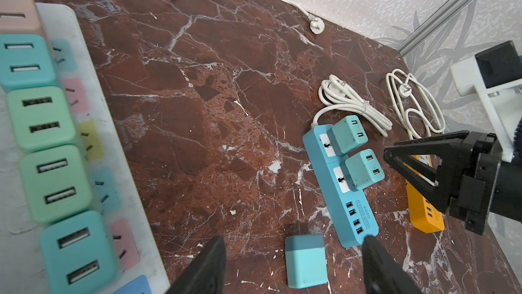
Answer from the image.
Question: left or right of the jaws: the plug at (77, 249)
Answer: left

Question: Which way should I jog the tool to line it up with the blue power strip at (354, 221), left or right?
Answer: right

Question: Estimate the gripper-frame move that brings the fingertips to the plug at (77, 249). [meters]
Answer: left by 0.118 meters, down by 0.023 meters and forward by 0.015 meters

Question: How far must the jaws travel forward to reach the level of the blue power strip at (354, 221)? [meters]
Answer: 0.142 meters

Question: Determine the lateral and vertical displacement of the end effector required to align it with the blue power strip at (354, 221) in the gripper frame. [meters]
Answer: right by 0.081 meters and down by 0.153 meters

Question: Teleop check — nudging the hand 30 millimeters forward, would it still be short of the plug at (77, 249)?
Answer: no

